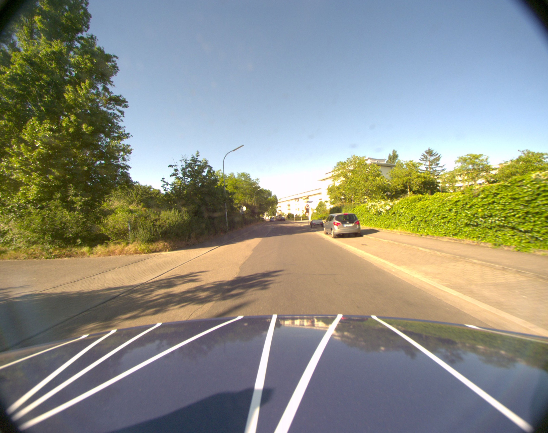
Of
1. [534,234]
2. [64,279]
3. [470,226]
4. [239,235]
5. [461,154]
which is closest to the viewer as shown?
[534,234]

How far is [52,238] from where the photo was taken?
9.18m

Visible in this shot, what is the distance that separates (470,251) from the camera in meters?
6.32

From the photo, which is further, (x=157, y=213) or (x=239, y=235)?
(x=239, y=235)

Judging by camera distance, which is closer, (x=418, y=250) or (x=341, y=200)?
(x=418, y=250)

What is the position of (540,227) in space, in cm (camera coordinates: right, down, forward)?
(707, 23, 512)

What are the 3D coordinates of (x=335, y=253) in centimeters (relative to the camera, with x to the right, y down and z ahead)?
(252, 145, 805)

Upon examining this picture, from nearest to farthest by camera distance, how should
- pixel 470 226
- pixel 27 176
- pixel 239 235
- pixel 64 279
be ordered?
pixel 64 279 → pixel 470 226 → pixel 27 176 → pixel 239 235

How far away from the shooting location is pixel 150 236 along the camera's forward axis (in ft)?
32.4

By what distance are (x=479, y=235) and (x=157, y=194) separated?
65097 millimetres

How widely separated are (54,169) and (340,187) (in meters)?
49.5

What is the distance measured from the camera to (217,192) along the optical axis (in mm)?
17709

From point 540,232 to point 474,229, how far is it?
6.57 feet

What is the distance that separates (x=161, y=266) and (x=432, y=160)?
79151 millimetres

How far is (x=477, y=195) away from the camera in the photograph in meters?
6.70

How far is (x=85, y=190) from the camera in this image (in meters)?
11.7

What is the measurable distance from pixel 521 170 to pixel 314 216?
38978 mm

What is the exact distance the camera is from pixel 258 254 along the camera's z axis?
8.83m

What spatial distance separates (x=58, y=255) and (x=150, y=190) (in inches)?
2222

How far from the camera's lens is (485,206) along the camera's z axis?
643 cm

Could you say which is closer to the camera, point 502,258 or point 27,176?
point 502,258

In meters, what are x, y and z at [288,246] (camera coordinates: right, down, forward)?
(0.70, 1.47, 10.05)

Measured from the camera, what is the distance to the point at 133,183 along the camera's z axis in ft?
54.6
